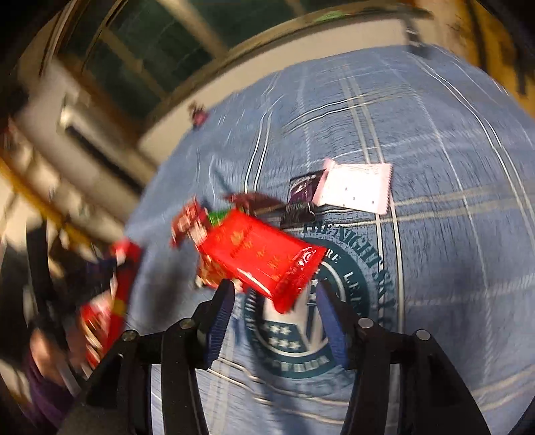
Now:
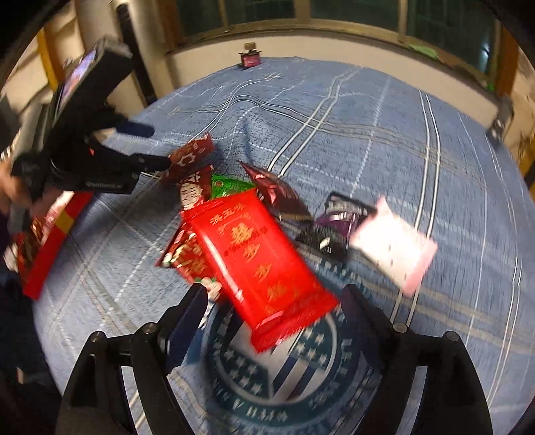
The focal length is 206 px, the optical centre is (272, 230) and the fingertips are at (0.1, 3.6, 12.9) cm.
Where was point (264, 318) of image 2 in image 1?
[275, 286]
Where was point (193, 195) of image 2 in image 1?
[200, 234]
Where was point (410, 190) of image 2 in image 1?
[349, 139]
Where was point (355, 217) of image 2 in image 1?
[307, 183]
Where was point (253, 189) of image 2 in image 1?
[236, 207]
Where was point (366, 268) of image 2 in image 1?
[340, 215]
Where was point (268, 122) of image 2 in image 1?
[230, 158]
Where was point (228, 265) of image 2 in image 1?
[237, 262]
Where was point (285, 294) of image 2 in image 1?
[282, 261]
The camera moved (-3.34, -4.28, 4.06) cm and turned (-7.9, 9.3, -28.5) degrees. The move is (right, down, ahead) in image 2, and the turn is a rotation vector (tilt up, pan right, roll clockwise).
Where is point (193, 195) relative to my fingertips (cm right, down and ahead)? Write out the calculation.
In image 1: (200, 234)
Lens distortion: small
Corrected for the turn = (200, 234) rotated by (7.9, -9.3, 28.5) degrees = (174, 159)
Disparity in y = 159 - 195 = -36 px
Pixels from centre = 159 - 230 = -71 px
Depth = (focal length · move down - pixels from centre · move ahead) / disparity = (206 · (-4.28) - (-71) · 4.06) / (-36) = (-881.68 - (-288.26)) / (-36) = -593.42 / (-36) = 16.5 cm
Right of the camera ≈ -6.7 cm
Down from the camera ≈ -2.9 cm
Offset = (right, down, depth) - fingertips = (-6.7, -2.9, 16.5) - (0.1, 3.6, 12.9) = (-6.8, -6.5, 3.6) cm
Is that point where the fingertips would close? no
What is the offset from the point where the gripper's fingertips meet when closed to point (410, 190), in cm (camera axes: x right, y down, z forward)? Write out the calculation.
In image 1: (349, 139)
Lens distortion: too large to triangulate
Estimated depth ≈ 16.3 cm
Right of the camera ≈ 13.2 cm
Down from the camera ≈ -3.8 cm
Offset = (right, down, depth) - fingertips = (13.2, -3.8, 16.3) - (0.1, 3.6, 12.9) = (13.1, -7.4, 3.4) cm
Is that point where the fingertips would close? no
